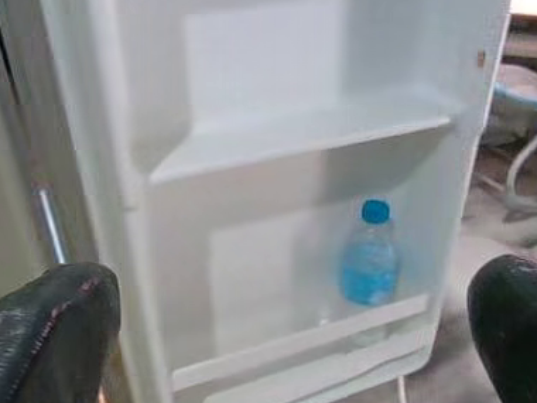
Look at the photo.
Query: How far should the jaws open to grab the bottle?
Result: roughly 2.6 inches
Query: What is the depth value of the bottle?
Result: roughly 26.2 inches
